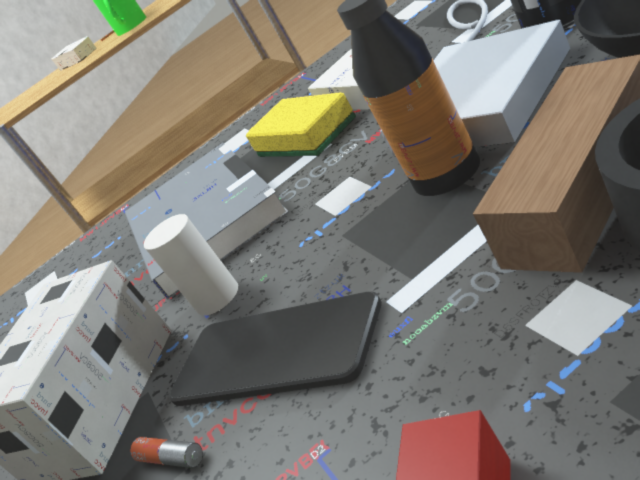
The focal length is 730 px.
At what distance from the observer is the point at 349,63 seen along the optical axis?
741 mm

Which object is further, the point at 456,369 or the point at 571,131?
the point at 571,131

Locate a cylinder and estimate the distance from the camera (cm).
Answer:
[191, 264], 53.0 cm

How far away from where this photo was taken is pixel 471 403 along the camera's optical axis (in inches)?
14.18

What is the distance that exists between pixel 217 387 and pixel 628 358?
245 millimetres

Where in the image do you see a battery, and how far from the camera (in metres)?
(167, 452), 0.428 metres

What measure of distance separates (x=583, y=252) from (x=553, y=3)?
302mm

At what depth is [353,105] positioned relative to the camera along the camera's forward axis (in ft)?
2.338

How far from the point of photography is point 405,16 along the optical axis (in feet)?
2.808

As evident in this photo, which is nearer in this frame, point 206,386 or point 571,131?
point 571,131

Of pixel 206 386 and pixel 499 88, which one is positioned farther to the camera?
pixel 499 88

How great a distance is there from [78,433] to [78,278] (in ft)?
0.393

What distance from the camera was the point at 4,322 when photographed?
0.749 m

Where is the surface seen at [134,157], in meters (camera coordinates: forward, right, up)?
(1.648, -0.416, 0.185)

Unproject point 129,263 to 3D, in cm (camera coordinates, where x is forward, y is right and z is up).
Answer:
(70.5, -18.3, -2.3)

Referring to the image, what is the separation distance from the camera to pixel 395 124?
0.494 m

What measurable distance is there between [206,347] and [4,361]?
5.19 inches

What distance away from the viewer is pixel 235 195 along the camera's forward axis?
643mm

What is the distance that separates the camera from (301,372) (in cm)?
43.1
